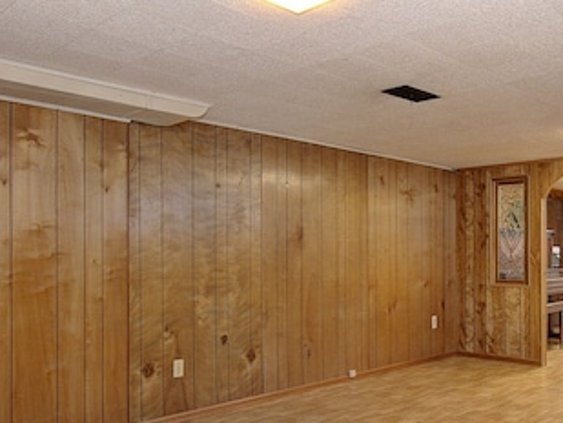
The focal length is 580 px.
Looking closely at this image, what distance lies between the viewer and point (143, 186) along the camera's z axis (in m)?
4.56

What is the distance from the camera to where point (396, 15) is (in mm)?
2603

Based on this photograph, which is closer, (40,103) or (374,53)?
(374,53)

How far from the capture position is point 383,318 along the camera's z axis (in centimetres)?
613

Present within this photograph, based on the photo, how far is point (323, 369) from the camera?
5.54 metres

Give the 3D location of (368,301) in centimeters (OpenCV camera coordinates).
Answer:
(92, 95, 602)

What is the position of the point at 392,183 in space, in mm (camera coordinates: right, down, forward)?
(1240, -310, 6413)

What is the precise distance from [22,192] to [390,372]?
3.87 m

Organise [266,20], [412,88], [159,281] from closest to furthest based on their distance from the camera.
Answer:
[266,20] < [412,88] < [159,281]

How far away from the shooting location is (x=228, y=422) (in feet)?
14.7

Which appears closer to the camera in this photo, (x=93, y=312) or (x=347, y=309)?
(x=93, y=312)

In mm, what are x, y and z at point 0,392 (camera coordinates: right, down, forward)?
(-1684, 1125, 3821)

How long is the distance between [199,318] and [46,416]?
4.12ft

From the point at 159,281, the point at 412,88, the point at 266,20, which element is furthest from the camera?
the point at 159,281

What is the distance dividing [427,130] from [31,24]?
9.95 feet

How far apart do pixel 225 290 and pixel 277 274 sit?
560 millimetres

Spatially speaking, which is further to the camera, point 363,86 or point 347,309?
point 347,309

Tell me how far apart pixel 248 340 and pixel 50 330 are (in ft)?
5.17

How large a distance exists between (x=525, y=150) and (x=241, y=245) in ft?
9.80

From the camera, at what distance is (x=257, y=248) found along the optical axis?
16.9ft

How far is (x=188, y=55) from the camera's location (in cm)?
332

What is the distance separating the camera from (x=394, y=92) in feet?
12.3

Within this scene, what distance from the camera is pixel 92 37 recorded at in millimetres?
3120
